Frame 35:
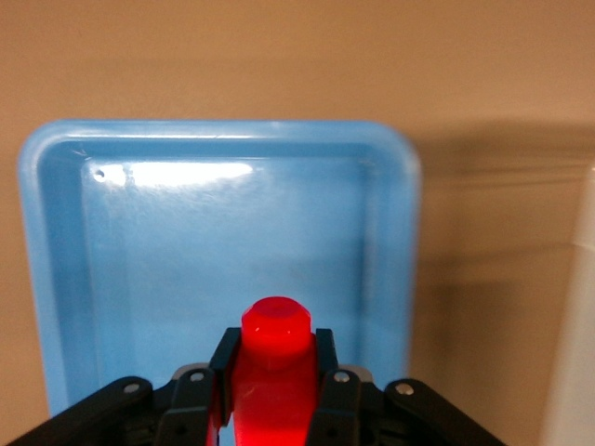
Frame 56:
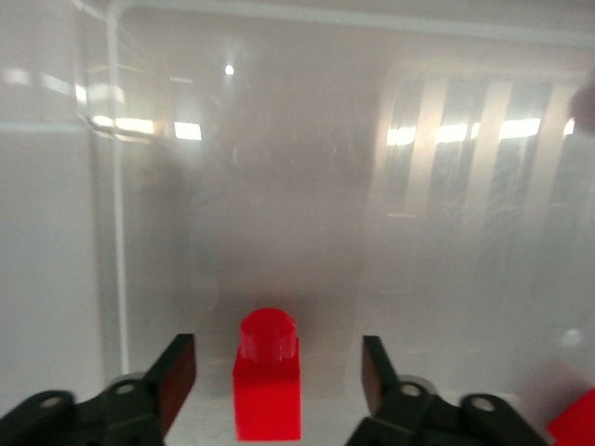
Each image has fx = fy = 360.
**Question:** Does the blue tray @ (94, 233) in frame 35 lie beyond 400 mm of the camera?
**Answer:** No.

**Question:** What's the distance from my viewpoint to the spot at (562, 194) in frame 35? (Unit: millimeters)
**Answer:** Depth: 265 mm.

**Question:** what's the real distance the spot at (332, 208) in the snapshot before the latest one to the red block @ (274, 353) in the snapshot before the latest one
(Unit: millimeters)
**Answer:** ~155 mm

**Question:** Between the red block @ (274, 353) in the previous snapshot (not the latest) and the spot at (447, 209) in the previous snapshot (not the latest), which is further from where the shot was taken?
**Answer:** The spot at (447, 209) in the previous snapshot (not the latest) is further.

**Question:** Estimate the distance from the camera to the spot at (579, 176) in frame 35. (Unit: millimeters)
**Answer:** Roughly 263 mm.

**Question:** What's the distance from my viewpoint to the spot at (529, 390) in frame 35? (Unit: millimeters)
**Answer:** Close to 297 mm.

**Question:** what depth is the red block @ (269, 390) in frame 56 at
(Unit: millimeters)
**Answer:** Around 159 mm.

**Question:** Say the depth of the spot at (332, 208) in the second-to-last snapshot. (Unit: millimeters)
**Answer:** Depth: 267 mm.

